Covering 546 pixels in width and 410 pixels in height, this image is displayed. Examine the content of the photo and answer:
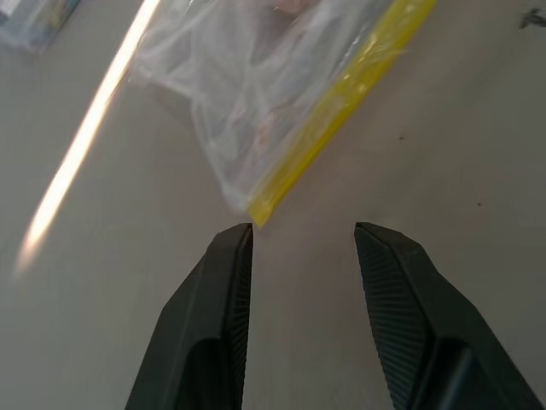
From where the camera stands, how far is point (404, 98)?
116 millimetres

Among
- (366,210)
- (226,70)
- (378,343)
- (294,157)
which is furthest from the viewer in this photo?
(226,70)

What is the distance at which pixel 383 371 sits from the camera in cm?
7.1

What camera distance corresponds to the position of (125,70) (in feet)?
0.80

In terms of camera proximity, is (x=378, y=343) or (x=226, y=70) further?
(x=226, y=70)

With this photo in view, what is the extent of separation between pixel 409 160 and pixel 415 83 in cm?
3.0

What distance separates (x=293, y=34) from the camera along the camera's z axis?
0.15 meters

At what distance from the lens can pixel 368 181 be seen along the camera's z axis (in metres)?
0.11

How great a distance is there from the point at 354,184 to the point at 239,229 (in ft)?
0.14

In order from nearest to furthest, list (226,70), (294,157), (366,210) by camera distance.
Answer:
1. (366,210)
2. (294,157)
3. (226,70)

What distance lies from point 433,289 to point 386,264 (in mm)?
15

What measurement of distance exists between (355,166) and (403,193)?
22 millimetres

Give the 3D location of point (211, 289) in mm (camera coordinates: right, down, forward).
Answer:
(-12, 16, 66)

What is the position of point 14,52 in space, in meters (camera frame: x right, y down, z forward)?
(-0.265, -0.162, 0.340)

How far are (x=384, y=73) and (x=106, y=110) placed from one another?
0.20 m

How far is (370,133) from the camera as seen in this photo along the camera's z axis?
119 millimetres

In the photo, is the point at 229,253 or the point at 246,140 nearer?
the point at 229,253

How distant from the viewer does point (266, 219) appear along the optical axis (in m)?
0.13

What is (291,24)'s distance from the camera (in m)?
0.16

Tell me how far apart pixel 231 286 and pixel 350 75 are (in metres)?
0.10

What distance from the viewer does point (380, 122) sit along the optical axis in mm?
119

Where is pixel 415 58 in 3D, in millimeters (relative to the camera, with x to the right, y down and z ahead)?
(51, -54, 118)
